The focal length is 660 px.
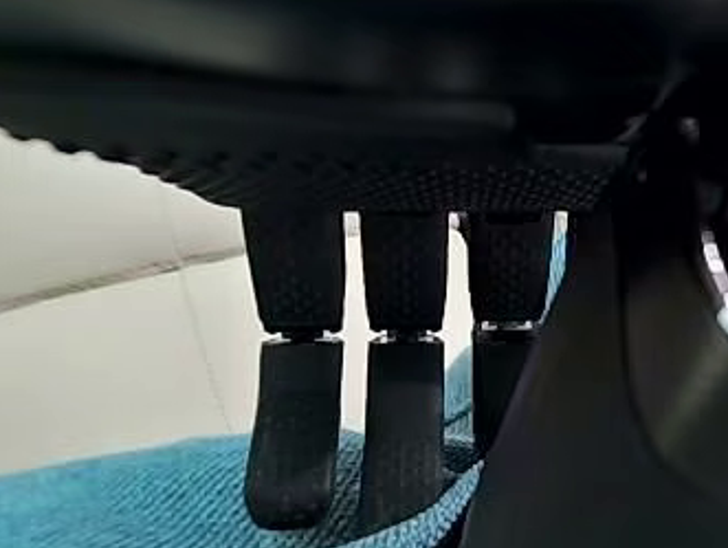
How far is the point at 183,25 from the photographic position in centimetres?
6.1

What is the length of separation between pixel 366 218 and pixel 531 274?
0.113 ft

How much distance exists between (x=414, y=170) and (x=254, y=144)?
0.060 ft

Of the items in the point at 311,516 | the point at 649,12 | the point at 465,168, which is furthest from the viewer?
the point at 311,516

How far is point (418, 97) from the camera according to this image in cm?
6.6

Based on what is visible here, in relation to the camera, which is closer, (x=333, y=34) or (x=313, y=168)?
(x=333, y=34)

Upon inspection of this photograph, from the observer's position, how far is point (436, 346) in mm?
138

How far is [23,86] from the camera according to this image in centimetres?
6.8

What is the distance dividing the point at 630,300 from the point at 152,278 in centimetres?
48.4

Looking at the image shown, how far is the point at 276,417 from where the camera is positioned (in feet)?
0.401

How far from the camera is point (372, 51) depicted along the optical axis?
6.2 centimetres

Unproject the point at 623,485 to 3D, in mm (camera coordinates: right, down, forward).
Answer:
(28, 23, 69)

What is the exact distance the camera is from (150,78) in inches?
2.59

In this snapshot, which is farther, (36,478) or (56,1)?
(36,478)

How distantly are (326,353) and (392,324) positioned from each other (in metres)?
0.014

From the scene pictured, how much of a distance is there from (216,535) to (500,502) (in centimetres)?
5.2

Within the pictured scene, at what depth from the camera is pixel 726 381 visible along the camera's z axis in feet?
0.190

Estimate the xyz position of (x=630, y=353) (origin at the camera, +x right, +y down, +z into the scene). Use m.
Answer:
(0.028, 0.008, 0.066)

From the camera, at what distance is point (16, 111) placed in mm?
72

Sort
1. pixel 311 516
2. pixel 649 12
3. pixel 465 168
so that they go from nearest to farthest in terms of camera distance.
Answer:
pixel 649 12 < pixel 465 168 < pixel 311 516

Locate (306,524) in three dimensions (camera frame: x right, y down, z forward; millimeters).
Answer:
(-9, 41, 112)

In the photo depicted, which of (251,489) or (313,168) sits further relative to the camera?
(251,489)
